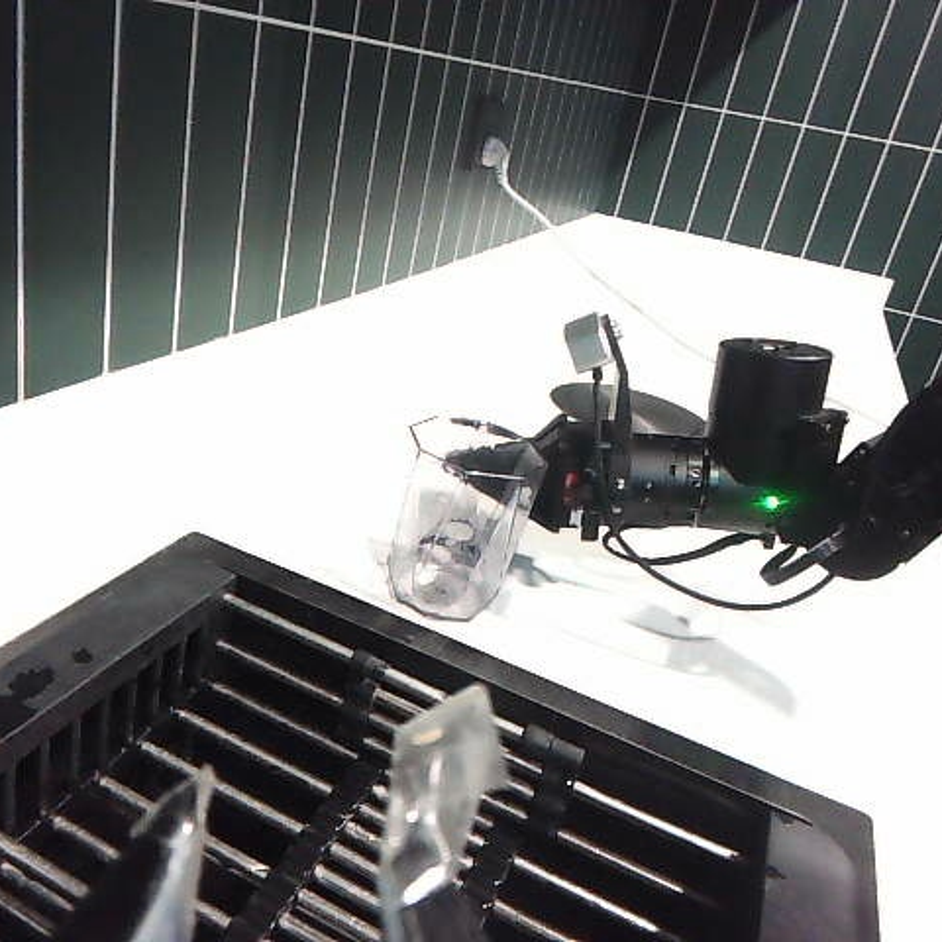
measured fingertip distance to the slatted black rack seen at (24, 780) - 0.35 m
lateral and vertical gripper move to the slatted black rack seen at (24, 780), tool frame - left: 0.15 m, down: 0.23 m
